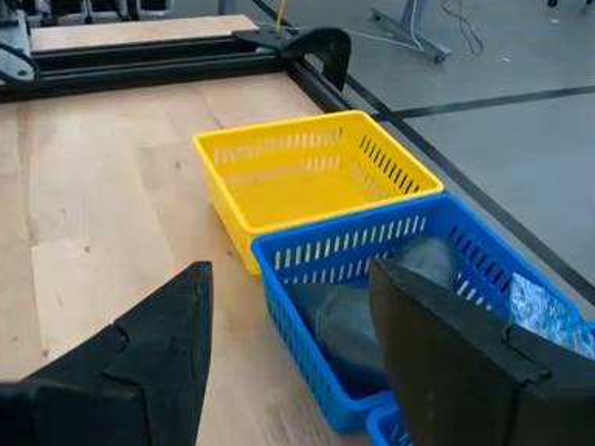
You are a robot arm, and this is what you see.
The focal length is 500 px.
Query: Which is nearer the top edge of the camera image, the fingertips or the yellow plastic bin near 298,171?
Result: The yellow plastic bin near 298,171.
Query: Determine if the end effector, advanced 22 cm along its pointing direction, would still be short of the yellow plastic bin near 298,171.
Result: Yes.
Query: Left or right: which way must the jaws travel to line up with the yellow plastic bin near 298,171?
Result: Right.
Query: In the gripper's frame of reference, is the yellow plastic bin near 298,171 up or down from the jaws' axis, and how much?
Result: Down: 7.4 cm.
